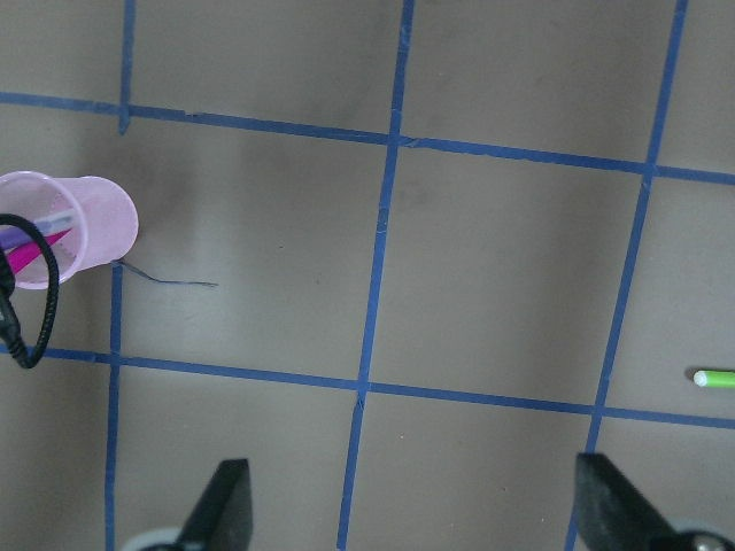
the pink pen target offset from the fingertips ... left by 28.2 cm / up by 5.2 cm / forward by 26.2 cm
